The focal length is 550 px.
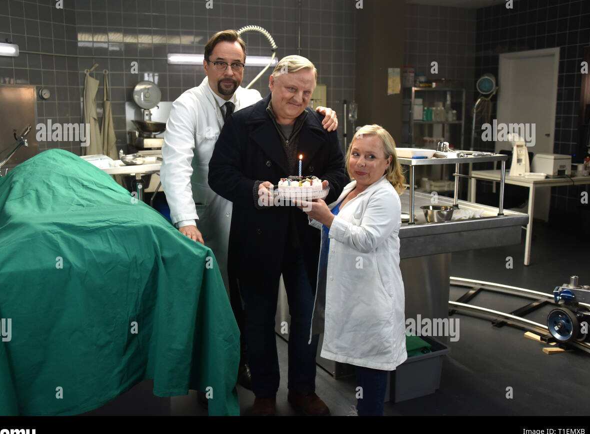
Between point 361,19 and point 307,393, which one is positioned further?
point 361,19

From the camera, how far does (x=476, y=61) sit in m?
7.53

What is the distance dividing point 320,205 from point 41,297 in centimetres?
91

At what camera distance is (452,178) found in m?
7.38

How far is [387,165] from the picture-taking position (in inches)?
78.2

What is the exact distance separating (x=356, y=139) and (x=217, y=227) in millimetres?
745

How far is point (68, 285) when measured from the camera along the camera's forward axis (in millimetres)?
1486

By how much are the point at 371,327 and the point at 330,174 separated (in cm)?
62

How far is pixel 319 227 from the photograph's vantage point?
6.98ft

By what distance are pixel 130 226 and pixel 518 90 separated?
6.55 meters

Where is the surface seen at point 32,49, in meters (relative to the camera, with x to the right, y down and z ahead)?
(-2.44, -1.56, 5.07)

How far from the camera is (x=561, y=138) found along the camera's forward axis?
642cm

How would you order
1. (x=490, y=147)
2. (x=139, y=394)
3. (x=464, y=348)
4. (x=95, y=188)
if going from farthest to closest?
(x=490, y=147) → (x=464, y=348) → (x=95, y=188) → (x=139, y=394)

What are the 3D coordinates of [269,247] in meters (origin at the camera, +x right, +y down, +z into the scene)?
(-0.10, 0.12, 2.09)

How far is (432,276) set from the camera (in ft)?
9.13

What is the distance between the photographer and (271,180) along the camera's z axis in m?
2.11

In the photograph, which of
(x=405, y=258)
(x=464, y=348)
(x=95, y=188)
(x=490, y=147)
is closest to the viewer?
(x=95, y=188)

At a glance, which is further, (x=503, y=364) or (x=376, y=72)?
(x=376, y=72)

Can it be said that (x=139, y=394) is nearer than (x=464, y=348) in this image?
Yes

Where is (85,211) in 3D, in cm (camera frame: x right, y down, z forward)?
(-69, -2, 181)

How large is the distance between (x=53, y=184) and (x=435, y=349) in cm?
180

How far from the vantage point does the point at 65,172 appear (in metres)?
2.30

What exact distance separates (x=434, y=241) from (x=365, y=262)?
79 cm
